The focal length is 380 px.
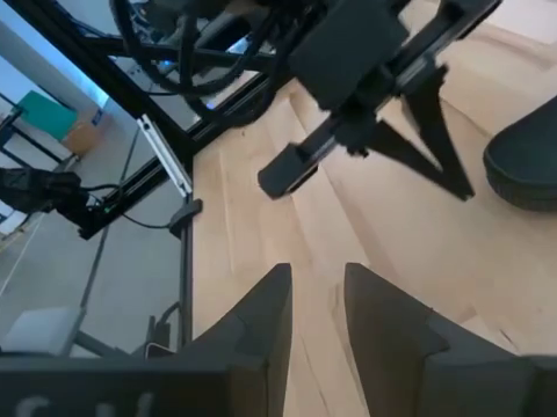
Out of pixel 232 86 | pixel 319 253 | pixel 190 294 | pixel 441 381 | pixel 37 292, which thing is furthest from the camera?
pixel 37 292

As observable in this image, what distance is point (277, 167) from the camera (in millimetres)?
234

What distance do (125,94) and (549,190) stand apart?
0.570 meters

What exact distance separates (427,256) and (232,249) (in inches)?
8.83

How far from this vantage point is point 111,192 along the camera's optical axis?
0.730 meters

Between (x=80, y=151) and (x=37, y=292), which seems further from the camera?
(x=80, y=151)

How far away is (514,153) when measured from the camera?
259 millimetres

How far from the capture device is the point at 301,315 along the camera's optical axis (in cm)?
31.3

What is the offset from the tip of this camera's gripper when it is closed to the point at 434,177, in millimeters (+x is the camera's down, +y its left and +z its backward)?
(-38, -82, -118)

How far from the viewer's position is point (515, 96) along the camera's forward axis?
315 millimetres

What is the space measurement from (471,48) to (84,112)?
4862mm

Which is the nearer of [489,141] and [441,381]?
[441,381]

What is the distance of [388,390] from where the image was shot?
74 millimetres

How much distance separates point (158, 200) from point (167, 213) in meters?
0.063

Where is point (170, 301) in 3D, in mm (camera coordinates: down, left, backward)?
(111, 129, -450)

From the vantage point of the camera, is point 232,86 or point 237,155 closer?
point 237,155

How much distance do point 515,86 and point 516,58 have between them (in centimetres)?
4.0

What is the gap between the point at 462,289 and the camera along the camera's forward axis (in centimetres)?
24.5

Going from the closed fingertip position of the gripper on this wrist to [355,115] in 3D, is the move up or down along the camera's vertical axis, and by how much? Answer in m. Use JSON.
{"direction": "up", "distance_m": 0.074}

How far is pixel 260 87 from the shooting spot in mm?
631

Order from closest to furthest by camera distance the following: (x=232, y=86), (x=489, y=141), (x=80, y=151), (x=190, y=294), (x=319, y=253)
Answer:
(x=489, y=141) < (x=319, y=253) < (x=190, y=294) < (x=232, y=86) < (x=80, y=151)

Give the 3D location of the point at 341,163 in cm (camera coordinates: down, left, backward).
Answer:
(-4.8, -6.8, -40.3)

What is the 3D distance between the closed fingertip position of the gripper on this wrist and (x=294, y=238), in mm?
270

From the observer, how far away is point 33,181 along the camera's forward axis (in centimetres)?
62.3

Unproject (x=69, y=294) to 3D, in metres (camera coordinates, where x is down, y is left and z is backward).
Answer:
(0.569, 1.376, -2.494)

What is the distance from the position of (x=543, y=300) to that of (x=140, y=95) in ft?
1.934

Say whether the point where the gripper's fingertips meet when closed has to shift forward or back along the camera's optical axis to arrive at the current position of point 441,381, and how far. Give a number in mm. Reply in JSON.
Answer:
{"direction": "back", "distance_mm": 54}
